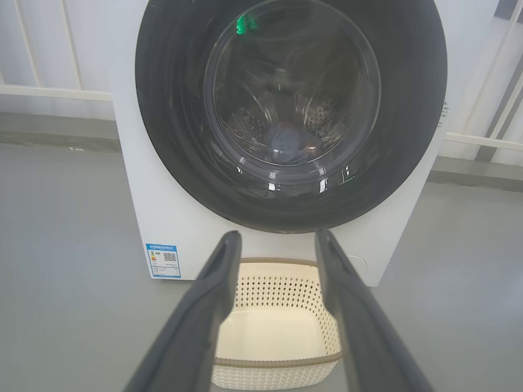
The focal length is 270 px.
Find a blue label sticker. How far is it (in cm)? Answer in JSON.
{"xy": [163, 256], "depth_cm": 58.2}
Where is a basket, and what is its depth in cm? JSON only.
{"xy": [279, 346], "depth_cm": 53.7}
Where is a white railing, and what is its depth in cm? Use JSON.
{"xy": [37, 90], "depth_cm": 101.1}
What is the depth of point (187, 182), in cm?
45.8
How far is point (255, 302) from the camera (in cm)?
59.5
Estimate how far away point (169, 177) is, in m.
0.481
